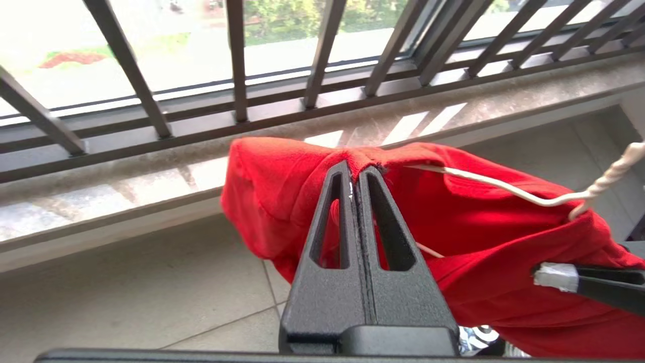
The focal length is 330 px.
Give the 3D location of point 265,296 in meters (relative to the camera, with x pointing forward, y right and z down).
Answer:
(0.817, -0.142, 0.277)

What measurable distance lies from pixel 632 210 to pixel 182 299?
1.476 meters

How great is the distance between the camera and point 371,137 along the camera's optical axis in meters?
0.695

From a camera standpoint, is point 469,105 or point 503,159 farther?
point 503,159

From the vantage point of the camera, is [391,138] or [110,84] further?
[391,138]

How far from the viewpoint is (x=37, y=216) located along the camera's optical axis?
0.526 metres

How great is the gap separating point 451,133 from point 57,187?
2.606ft

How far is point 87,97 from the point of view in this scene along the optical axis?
545 millimetres

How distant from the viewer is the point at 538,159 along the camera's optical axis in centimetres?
113.9

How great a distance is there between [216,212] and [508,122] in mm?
797

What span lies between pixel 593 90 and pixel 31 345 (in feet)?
4.895

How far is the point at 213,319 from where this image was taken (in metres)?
0.775

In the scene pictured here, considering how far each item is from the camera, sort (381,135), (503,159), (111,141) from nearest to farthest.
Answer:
(111,141) → (381,135) → (503,159)

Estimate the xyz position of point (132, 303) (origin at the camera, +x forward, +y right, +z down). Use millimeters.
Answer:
(752, -438, 273)

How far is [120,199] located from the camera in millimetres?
557

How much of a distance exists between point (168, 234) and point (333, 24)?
0.635 meters

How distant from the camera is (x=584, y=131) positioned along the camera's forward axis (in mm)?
1224

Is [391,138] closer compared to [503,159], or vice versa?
[391,138]

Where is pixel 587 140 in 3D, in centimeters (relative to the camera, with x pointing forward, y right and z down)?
(121.0, 99.2, -16.8)

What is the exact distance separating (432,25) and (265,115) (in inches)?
15.25

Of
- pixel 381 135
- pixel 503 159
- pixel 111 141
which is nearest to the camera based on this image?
pixel 111 141

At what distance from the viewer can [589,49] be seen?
857mm

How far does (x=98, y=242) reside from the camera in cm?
69.6
